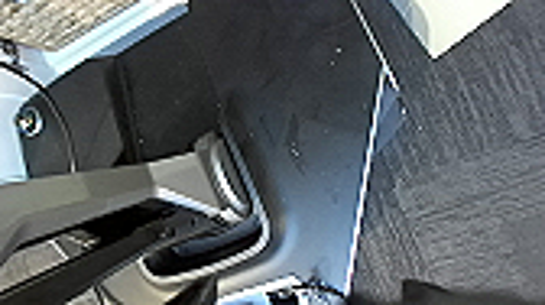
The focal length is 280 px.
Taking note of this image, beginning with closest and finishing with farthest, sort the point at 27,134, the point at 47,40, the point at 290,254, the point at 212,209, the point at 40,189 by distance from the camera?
the point at 40,189 < the point at 212,209 < the point at 290,254 < the point at 27,134 < the point at 47,40

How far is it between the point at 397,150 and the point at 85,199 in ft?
2.188

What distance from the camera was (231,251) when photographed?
16.50 inches

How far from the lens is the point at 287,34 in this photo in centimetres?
41.7

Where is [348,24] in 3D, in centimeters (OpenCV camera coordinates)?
(11.7, -18.2, 39.3)

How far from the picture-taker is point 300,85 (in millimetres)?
408

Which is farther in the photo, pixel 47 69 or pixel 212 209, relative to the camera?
pixel 47 69

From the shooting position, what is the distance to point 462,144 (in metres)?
0.654

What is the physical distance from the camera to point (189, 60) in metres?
0.501

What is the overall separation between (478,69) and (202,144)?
2.074 ft

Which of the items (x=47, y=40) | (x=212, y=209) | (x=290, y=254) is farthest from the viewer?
(x=47, y=40)

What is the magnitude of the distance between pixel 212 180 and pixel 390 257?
23.05 inches

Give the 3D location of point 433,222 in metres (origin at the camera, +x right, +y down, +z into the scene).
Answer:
(0.408, 0.163, 0.684)

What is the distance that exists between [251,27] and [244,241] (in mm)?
328

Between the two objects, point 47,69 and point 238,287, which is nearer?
point 238,287

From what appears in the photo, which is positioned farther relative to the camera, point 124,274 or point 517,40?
point 517,40

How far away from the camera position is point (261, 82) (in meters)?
0.425

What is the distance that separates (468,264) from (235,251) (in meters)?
0.603

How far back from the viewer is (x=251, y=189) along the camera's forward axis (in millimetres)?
385

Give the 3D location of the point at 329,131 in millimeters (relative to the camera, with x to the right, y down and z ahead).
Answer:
(89, -33, 393)

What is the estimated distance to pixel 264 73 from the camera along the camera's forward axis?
42.4cm

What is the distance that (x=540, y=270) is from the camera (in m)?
0.639

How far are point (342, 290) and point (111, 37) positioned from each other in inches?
30.12
